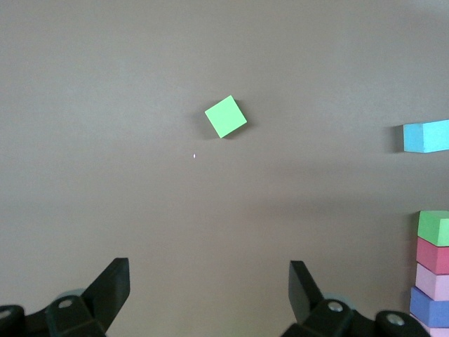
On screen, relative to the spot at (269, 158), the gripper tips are lower.
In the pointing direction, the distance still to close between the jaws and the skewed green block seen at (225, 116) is 38.0cm.
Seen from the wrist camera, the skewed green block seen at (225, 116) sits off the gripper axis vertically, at 13.7cm up.
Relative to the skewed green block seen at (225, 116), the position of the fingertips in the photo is lower.
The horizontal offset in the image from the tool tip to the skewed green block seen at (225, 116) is 0.7cm right.
